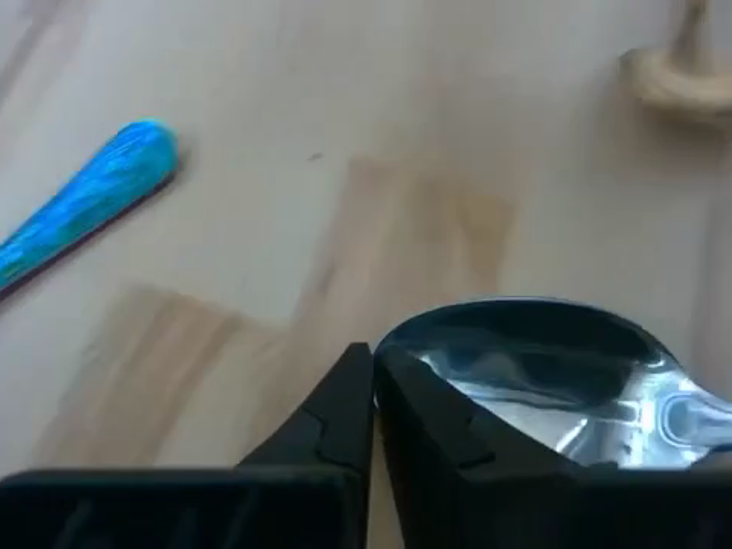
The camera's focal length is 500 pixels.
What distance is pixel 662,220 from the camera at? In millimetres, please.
Estimated at 122 millimetres.
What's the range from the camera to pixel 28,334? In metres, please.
Around 0.109 metres.
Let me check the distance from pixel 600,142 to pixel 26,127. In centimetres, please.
About 14.9 centimetres, straight-line.
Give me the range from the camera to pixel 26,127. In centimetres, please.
Close to 12.5 centimetres.
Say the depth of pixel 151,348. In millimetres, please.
Looks like 110 millimetres.
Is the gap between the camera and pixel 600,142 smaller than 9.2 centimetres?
no
